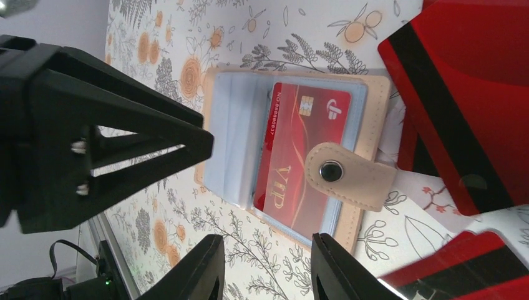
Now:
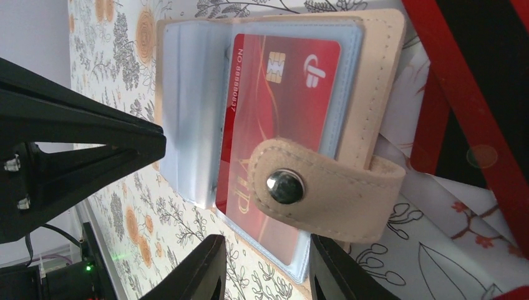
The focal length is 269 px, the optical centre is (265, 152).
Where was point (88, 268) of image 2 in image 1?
[106, 282]
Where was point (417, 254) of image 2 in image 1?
[404, 223]
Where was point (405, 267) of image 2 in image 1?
[397, 233]
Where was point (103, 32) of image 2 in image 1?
[145, 71]
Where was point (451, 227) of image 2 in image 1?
[422, 202]
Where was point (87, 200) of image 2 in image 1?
[106, 220]
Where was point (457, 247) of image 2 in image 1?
[427, 214]
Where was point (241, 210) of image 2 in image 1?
[277, 206]
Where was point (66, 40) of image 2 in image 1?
hidden
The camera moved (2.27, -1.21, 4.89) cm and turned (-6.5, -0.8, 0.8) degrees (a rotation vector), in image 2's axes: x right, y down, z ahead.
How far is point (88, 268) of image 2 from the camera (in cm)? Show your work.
Match in image 1: (106, 282)
Lens distortion: small
With the camera's turn undone = (106, 282) rotated by (6.5, 0.8, -0.8) degrees = (120, 247)
Shift in x = 120 - 88 = 32 px
Pixels from centre = 120 - 265 = -145 px
Depth = (focal length * move right - pixels from centre * move ahead) / shift = (269 * 2.27 - (-145) * 4.89) / 32 = (610.63 - (-709.05)) / 32 = 1319.68 / 32 = 41.2 cm
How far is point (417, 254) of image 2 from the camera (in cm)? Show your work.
Match in image 1: (404, 223)
Lens distortion: small
With the camera's turn undone = (404, 223) rotated by (6.5, 0.8, -0.8) degrees = (406, 190)
Shift in y = 190 - 254 = -64 px
Pixels from centre = 190 - 152 = 38 px
Depth = (focal length * move down - pixels from centre * move ahead) / shift = (269 * (-1.21) - 38 * 4.89) / (-64) = (-325.49 - 185.82) / (-64) = -511.31 / (-64) = 8.0 cm
